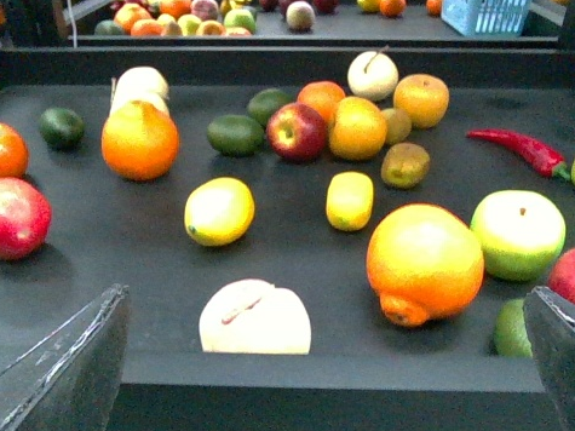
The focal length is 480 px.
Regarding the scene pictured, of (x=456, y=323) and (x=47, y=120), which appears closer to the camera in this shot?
(x=456, y=323)

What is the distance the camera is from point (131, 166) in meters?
0.614

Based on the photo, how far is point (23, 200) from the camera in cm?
48.0

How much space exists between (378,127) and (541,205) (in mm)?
263

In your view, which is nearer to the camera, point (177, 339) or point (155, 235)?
point (177, 339)

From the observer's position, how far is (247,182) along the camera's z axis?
635mm

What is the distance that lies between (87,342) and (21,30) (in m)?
1.679

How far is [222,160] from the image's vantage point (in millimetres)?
686

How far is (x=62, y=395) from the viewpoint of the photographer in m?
0.075

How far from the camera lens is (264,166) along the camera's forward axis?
0.668m

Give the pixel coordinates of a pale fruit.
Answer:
[256, 317]

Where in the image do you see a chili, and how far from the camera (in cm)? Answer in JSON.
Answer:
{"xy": [522, 153], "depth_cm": 68.4}

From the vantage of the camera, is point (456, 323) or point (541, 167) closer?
point (456, 323)

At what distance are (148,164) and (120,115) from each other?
0.238ft

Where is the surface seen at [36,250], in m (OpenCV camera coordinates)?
(-0.266, 0.036, 0.509)

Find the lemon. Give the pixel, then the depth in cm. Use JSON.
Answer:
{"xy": [218, 210], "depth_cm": 49.2}

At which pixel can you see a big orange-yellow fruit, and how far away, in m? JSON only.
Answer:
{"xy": [425, 259], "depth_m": 0.379}

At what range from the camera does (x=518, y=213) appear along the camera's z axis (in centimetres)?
44.7

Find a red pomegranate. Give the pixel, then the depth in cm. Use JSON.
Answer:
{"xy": [4, 217], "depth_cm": 46.2}

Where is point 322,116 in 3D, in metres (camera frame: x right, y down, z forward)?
(0.050, -0.143, 0.693)

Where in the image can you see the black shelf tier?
(260,396)

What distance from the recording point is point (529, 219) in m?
0.440

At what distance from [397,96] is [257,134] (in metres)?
0.253
